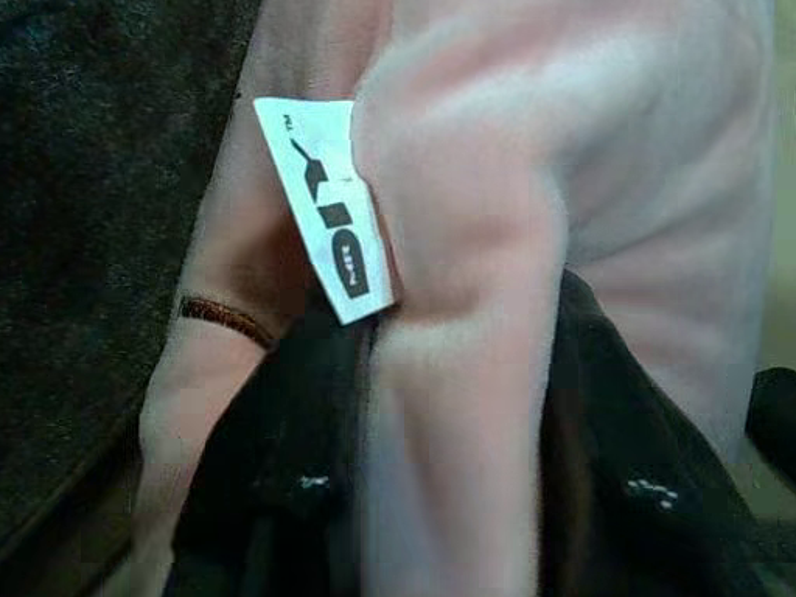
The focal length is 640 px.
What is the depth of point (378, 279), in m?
0.082
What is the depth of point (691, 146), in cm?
10.8
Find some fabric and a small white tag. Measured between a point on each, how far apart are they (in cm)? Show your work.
Fabric: pixel (546, 38), depth ≈ 9.3 cm
Small white tag: pixel (308, 134), depth ≈ 8.5 cm
Offset across the image ≈ 3.7 cm
Depth offset = 9.3 − 8.5 = 0.8 cm
Total distance = √(offset across the image² + depth offset²) = √(3.7² + 0.8²) = 3.8 cm
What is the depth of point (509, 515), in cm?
6.5
